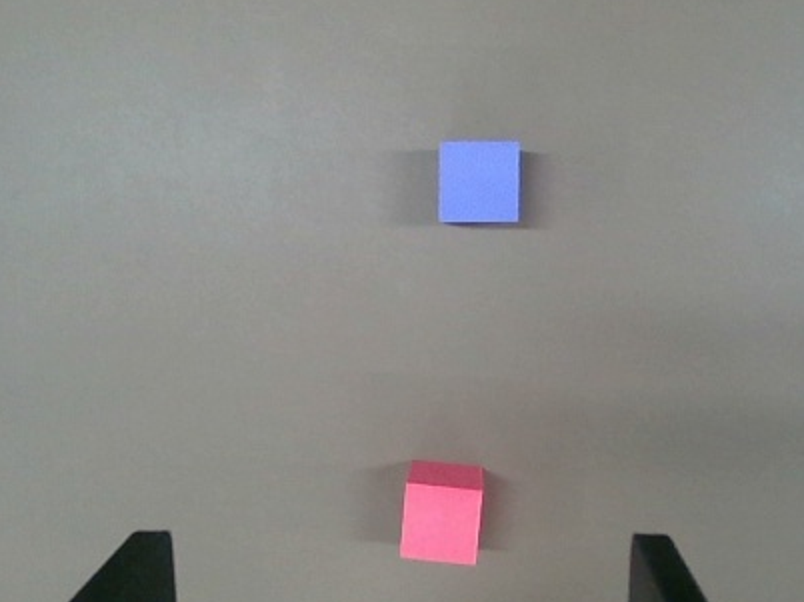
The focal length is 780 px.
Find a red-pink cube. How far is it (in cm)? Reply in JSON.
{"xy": [441, 493], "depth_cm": 61.0}
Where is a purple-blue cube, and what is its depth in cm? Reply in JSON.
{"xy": [477, 169], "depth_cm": 58.5}
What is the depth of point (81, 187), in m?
0.65
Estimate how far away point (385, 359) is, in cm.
65.9
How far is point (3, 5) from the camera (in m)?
0.64
